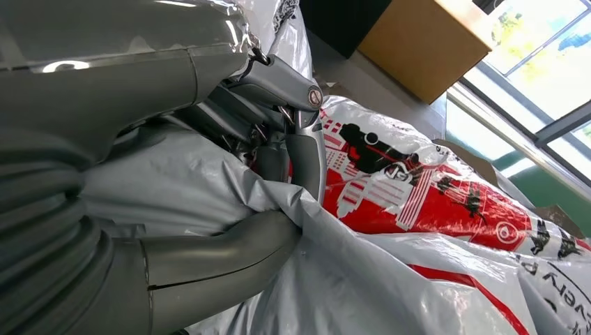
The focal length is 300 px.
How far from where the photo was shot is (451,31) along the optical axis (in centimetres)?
35.2

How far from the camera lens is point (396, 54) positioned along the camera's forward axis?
0.37 metres

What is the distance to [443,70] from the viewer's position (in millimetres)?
371

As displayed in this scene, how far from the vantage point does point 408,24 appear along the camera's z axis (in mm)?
355

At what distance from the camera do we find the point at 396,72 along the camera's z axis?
381 mm
